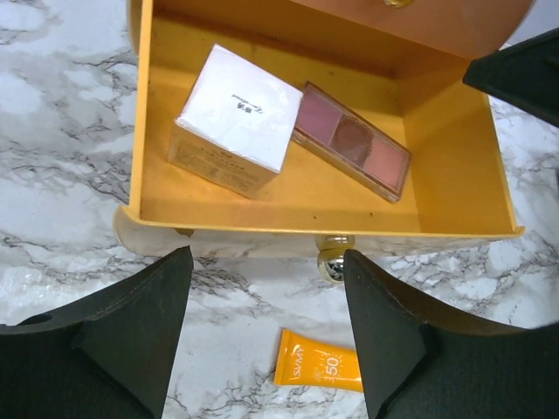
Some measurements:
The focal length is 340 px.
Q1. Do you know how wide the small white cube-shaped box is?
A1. I'd put it at 0.055 m.

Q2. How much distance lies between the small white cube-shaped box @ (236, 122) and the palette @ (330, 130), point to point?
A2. Roughly 0.096 m in a straight line.

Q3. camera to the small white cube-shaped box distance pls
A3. Roughly 0.175 m from the viewpoint.

